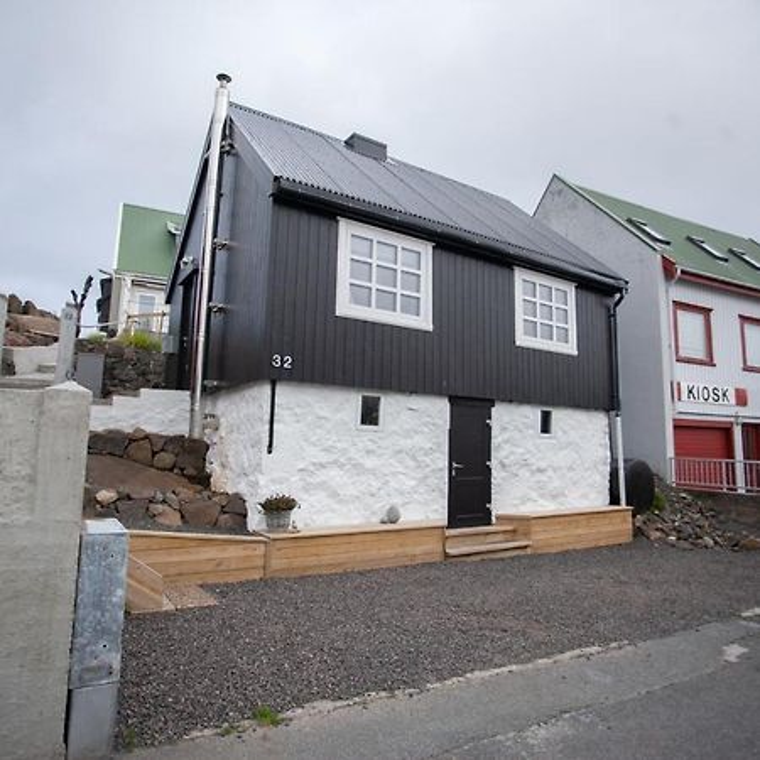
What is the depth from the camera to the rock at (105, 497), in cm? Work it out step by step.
Edge pixels: (94, 497), (118, 497)
Actual size across the line of sight ≈ 30.9 cm
Apparent size = 118 − 94 = 24 px
Focal length ≈ 560 px
Depth = focal length × actual size / apparent size = 560 × 30.9 / 24 = 721.0 cm
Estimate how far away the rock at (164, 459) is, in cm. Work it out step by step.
Edge pixels: (152, 460), (176, 460)
Actual size across the line of sight ≈ 38.0 cm
Apparent size = 176 − 152 = 24 px
Depth = focal length × actual size / apparent size = 560 × 38.0 / 24 = 886.7 cm
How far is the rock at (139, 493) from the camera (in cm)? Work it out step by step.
Edge pixels: (125, 492), (157, 494)
Actual size across the line of sight ≈ 43.3 cm
Apparent size = √((157 − 125)² + (494 − 492)²) = 32 px
Depth = focal length × actual size / apparent size = 560 × 43.3 / 32 = 757.8 cm
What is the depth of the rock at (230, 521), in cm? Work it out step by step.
Edge pixels: (216, 521), (246, 524)
Actual size across the line of sight ≈ 41.1 cm
Apparent size = √((246 − 216)² + (524 − 521)²) = 30 px
Depth = focal length × actual size / apparent size = 560 × 41.1 / 30 = 767.2 cm
